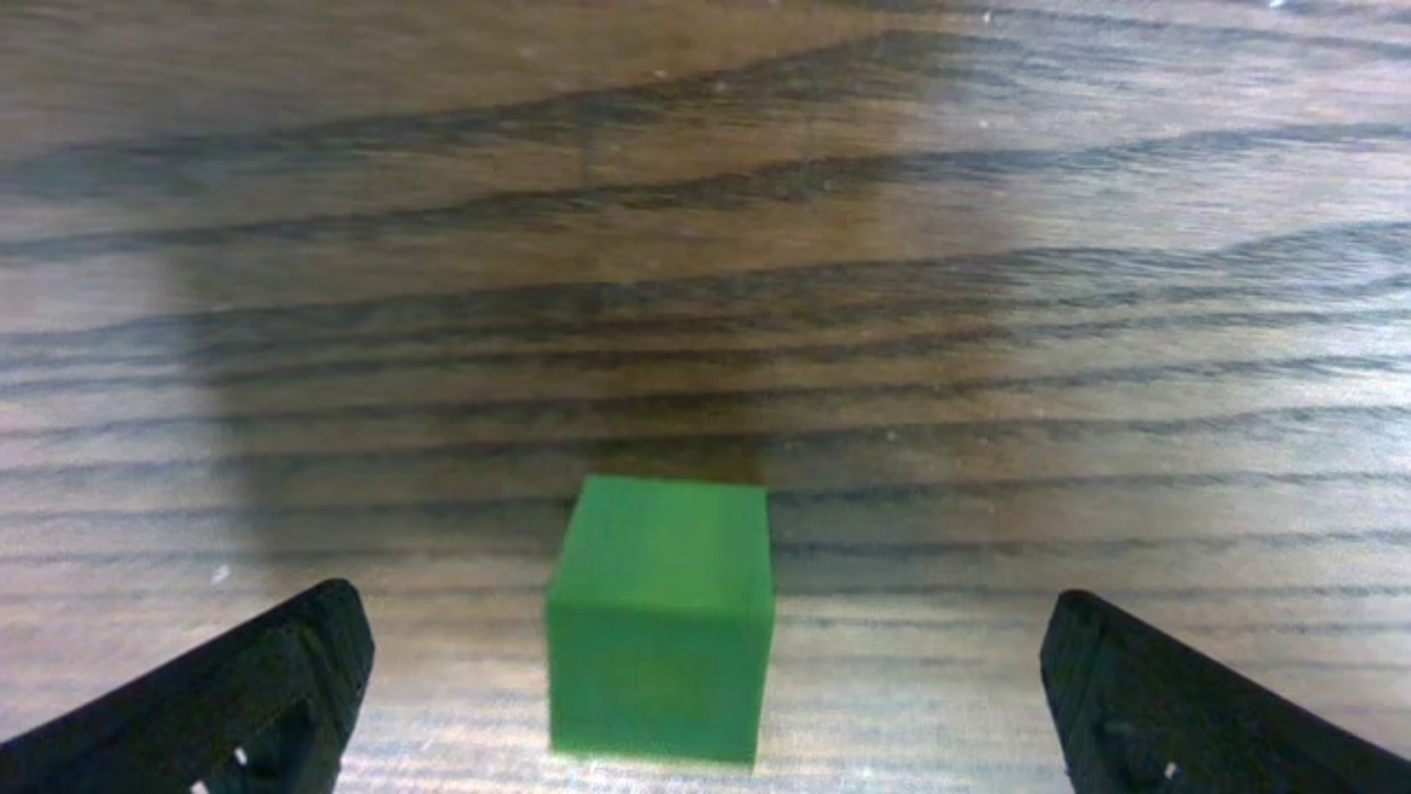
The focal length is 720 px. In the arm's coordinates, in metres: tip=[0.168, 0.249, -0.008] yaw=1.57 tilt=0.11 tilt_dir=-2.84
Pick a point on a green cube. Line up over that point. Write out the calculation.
Green cube: pixel (658, 618)
Going straight down, the gripper lands at: (704, 626)
Offset right in the image ≈ -0.004 m
Offset up in the image ≈ 0.014 m
Image right, in the arm's axes = (cos(yaw), sin(yaw)) = (cos(1.57), sin(1.57)) = (0.001, 1.000)
Image up, in the arm's axes = (-sin(yaw), cos(yaw)) = (-1.000, 0.001)
Move = offset right · image right + offset up · image up = -0.004 · (0.001, 1.000) + 0.014 · (-1.000, 0.001) = (-0.014, -0.004) m
Goal = tip + move = (0.168, 0.249) + (-0.014, -0.004) = (0.154, 0.245) m
Length of the move = √((-0.014)² + (-0.004)²) = 0.015 m
Already lined up (within 0.02 m)? 0.015 < 0.02, so yes
